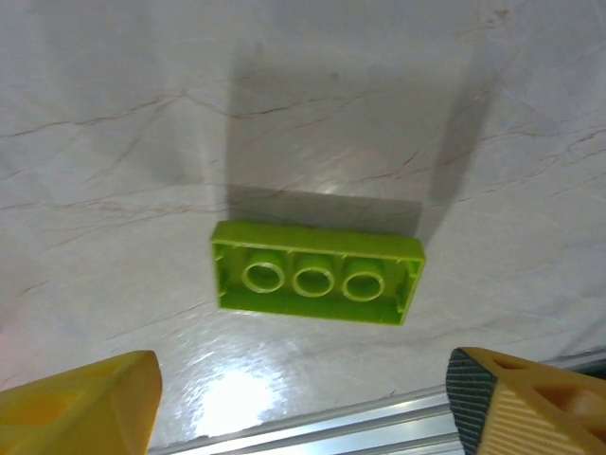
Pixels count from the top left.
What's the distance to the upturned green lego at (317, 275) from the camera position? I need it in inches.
4.8 inches.
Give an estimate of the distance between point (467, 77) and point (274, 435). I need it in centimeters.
20.4 centimeters.
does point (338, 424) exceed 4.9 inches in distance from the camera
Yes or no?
Yes.
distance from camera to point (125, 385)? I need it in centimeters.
7.6 centimeters.
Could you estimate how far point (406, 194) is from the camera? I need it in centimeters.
11.2 centimeters.
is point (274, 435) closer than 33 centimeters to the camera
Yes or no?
Yes.
